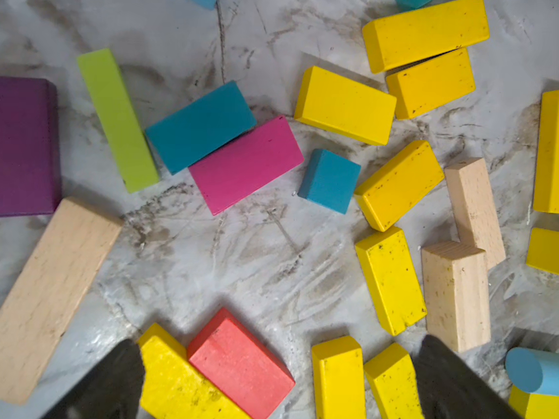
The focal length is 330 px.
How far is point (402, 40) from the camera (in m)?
0.21
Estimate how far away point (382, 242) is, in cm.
20.9
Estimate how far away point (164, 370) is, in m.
0.17
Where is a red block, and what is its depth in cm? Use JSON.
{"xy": [240, 362], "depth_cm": 18.4}
